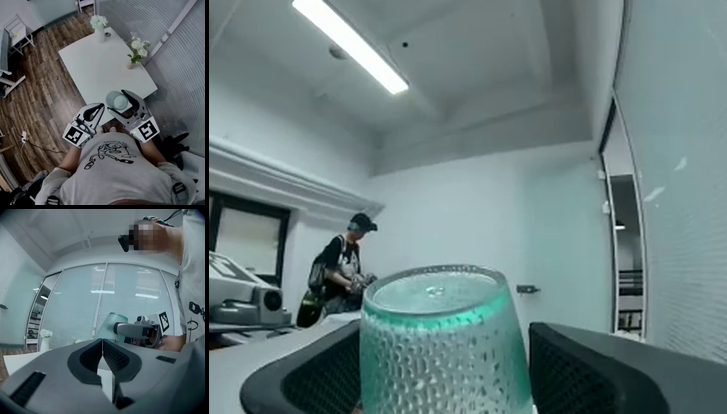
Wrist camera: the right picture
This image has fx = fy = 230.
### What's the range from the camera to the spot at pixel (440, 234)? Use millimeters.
2730 millimeters

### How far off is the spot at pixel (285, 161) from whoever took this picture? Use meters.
2.191 meters

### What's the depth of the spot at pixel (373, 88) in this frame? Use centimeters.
264.5 centimeters

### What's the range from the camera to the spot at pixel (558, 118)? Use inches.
97.8 inches

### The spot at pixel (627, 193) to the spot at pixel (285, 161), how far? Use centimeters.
379.9 centimeters

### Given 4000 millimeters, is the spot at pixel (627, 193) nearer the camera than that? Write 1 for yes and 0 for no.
1

